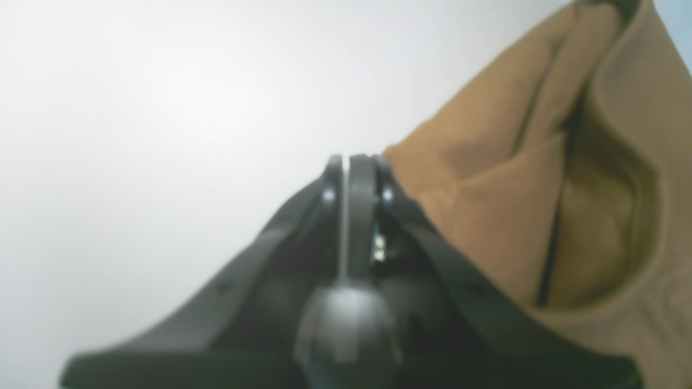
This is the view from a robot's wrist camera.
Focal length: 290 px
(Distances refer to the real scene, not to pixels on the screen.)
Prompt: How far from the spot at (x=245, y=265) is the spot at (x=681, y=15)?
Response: 23.4 cm

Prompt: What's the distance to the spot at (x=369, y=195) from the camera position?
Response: 9.6 cm

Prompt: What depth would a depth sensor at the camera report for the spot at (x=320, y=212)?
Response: 9.4 cm

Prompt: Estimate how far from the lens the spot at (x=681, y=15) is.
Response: 14.4 cm

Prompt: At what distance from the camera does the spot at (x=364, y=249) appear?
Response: 9.9 cm

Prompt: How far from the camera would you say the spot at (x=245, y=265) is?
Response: 6.7 cm

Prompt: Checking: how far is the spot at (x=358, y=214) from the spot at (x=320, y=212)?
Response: 1.2 cm

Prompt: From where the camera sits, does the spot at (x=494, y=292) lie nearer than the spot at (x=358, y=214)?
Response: yep

